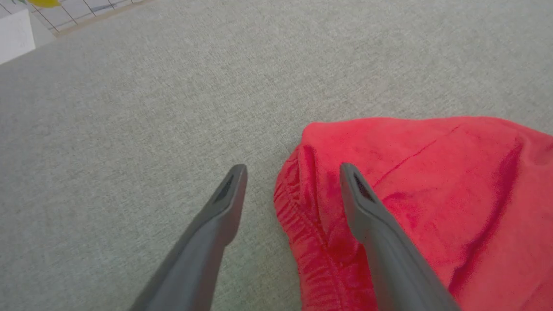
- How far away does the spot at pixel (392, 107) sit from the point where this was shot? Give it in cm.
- Close to 17.3 centimeters.
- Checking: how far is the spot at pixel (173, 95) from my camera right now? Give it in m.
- The depth is 0.164 meters.
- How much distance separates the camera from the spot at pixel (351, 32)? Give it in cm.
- It's about 19.9 centimeters away.
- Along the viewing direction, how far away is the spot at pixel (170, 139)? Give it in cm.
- About 15.2 centimeters.
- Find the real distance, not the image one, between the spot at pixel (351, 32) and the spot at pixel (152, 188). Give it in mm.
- Somewhere around 192 millimeters.
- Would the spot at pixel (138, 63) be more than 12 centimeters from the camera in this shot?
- yep
